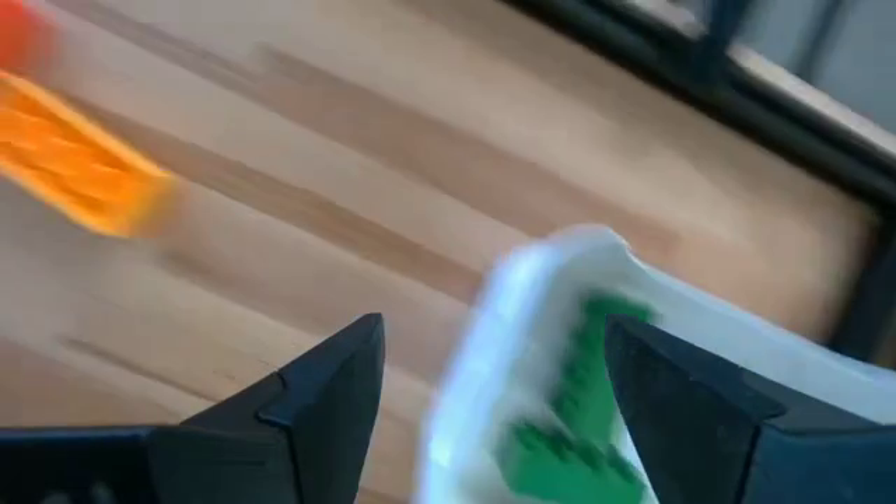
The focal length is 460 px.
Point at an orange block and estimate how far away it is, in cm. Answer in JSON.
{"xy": [66, 161], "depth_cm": 17.9}
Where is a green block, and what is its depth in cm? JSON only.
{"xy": [557, 469], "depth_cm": 20.9}
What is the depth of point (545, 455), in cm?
20.9
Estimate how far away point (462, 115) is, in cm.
22.5
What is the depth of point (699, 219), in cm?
24.2
